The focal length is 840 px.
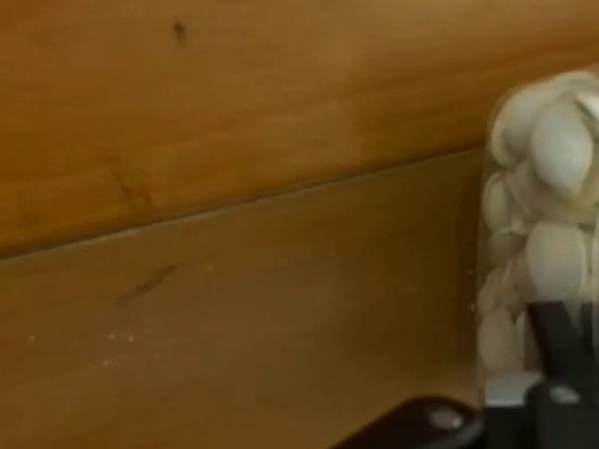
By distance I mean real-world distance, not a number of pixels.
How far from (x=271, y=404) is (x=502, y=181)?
68mm

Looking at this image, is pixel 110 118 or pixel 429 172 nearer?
pixel 110 118

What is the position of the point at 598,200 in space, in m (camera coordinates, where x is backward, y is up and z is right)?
(-0.150, 0.004, 0.055)

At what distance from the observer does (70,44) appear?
0.467 feet

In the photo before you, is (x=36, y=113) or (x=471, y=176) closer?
(x=36, y=113)

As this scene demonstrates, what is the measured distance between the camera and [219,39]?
153 mm

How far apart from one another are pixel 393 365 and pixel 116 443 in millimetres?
63

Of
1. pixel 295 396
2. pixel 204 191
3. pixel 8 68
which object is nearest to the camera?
pixel 8 68

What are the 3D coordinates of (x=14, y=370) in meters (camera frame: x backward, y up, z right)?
(-0.154, -0.025, -0.048)

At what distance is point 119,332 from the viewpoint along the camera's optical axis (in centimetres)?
16.1

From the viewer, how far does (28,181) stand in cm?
14.6

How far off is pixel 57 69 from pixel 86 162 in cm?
1.6

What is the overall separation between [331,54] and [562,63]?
0.062 metres

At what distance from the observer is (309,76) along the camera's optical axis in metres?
0.163

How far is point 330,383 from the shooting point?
0.618 ft

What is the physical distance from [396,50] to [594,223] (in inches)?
2.10

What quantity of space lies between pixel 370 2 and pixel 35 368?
0.298 ft

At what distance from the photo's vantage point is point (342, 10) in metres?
0.162

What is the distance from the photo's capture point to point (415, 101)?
176mm

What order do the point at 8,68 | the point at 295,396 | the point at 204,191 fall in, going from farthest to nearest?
the point at 295,396, the point at 204,191, the point at 8,68

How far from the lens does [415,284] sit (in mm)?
191

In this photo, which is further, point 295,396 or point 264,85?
point 295,396

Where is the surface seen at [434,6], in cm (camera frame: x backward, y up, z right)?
(-17.1, 4.4, 2.8)
